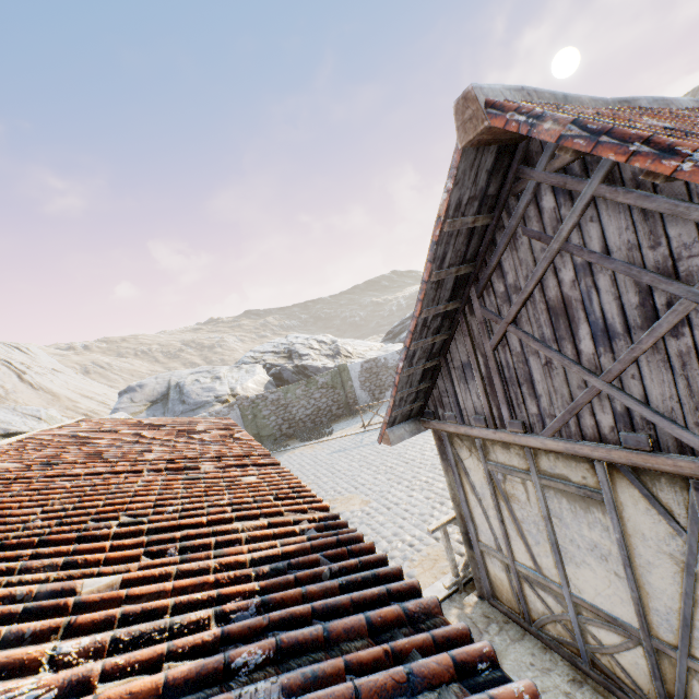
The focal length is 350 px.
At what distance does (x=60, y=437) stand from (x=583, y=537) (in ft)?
28.7

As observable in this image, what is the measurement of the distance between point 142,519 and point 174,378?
938 inches

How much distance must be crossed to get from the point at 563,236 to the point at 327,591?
120 inches

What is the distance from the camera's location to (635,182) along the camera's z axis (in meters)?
2.34

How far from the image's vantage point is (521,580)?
187 inches

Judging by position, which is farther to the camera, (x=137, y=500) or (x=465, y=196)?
(x=137, y=500)

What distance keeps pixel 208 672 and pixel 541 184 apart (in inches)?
146

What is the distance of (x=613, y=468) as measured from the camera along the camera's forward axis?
3238mm

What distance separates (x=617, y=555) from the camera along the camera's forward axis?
3.43 metres

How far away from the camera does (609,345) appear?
9.01 ft

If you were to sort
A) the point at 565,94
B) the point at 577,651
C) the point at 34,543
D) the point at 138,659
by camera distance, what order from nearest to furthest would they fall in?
the point at 138,659 < the point at 34,543 < the point at 565,94 < the point at 577,651

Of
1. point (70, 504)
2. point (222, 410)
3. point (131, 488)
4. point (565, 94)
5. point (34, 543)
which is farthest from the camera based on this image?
point (222, 410)

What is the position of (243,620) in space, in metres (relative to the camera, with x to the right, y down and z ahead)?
(-0.51, 1.30, 1.67)

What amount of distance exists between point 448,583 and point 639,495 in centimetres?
392

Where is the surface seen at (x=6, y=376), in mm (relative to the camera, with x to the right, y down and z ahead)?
(-34245, 2668, 34844)

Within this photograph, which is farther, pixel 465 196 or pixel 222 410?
pixel 222 410

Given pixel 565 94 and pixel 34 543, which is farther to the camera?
pixel 565 94

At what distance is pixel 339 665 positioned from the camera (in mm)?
1472

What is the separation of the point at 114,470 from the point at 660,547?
5864 millimetres

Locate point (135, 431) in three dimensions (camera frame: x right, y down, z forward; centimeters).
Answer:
(-489, 189, 800)

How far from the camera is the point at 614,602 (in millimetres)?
3598

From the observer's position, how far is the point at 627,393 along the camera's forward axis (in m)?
2.72

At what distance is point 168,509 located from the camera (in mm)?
3156
